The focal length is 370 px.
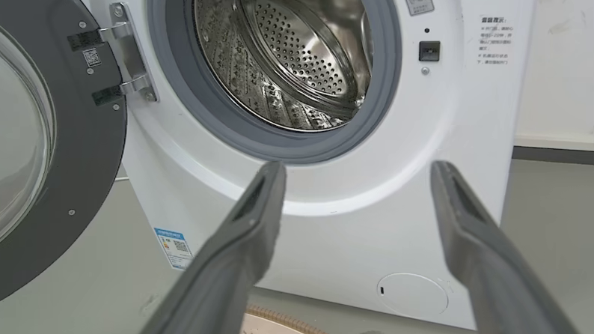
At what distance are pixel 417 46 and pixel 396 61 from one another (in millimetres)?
30

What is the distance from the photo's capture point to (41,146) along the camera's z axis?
492mm

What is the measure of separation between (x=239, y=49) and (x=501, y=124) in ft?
2.097

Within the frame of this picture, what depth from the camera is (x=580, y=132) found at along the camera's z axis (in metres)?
0.877

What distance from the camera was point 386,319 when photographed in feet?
2.186

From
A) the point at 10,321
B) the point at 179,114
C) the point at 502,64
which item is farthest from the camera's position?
the point at 10,321

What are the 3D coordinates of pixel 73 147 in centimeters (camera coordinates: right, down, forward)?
(-28.6, -2.6, 51.7)

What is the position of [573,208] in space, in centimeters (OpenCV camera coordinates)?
(65.6, 10.1, 79.6)

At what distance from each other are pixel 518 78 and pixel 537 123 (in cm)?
70.9

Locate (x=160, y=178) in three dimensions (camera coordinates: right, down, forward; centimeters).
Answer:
(-22.8, 1.9, 66.3)

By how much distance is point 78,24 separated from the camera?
19.15 inches

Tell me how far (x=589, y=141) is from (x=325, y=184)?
0.807 m

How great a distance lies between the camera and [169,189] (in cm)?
67.1

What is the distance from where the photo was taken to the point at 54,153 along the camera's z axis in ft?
1.645

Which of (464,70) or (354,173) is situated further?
(354,173)

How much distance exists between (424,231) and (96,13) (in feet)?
1.774

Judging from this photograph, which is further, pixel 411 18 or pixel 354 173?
pixel 354 173

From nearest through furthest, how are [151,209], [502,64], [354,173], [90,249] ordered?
[502,64], [354,173], [151,209], [90,249]

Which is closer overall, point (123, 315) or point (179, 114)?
point (179, 114)

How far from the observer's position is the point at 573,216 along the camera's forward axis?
781 mm

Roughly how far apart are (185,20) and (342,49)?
379 millimetres

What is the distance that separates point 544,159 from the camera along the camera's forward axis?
0.952m

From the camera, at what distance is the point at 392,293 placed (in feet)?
1.983
